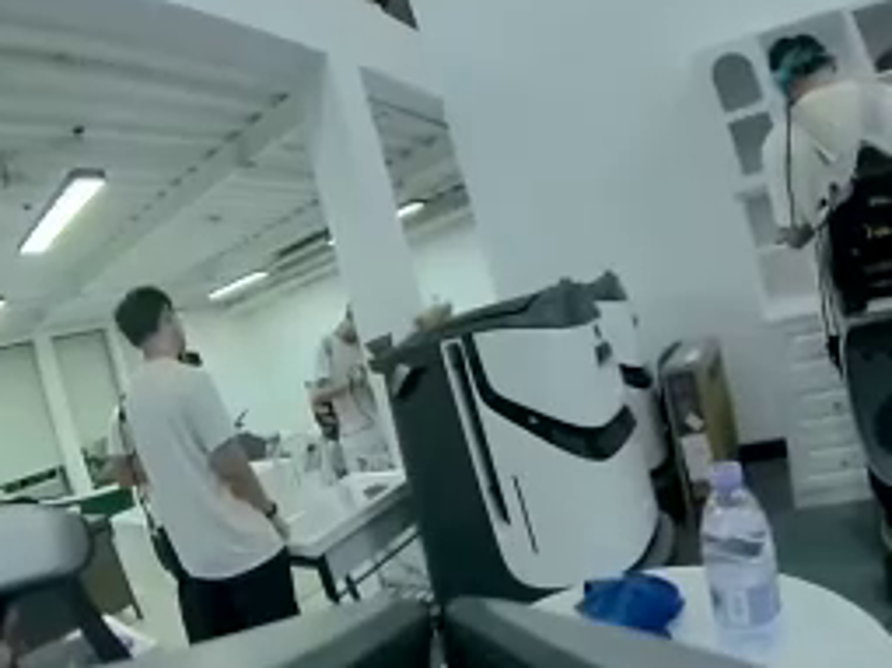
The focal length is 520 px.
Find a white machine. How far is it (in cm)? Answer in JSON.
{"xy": [522, 442], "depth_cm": 137.4}
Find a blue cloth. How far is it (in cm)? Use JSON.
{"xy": [645, 603], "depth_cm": 51.6}
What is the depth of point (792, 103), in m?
1.214
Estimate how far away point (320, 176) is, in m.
2.189
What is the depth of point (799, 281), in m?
1.858
